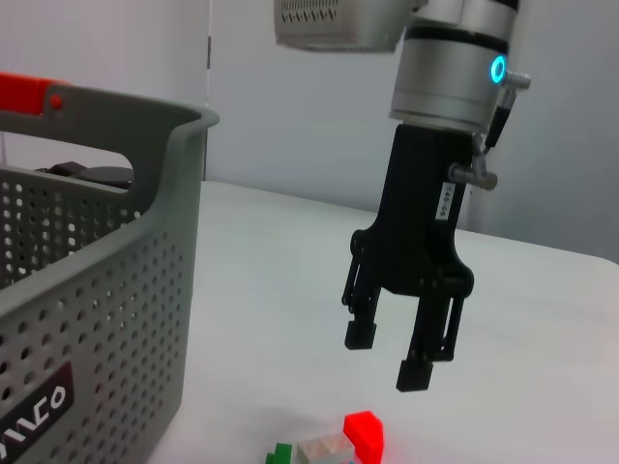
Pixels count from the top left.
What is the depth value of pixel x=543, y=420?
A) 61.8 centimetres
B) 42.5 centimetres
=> B) 42.5 centimetres
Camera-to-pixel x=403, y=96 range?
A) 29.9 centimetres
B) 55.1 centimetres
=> A) 29.9 centimetres
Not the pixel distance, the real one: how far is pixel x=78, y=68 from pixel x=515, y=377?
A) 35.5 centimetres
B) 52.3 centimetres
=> B) 52.3 centimetres
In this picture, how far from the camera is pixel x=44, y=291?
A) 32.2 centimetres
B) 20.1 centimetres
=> B) 20.1 centimetres
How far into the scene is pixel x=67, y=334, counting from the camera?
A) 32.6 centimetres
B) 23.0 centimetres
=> B) 23.0 centimetres
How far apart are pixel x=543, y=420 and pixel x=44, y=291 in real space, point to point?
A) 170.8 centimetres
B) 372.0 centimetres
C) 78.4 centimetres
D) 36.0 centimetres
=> D) 36.0 centimetres
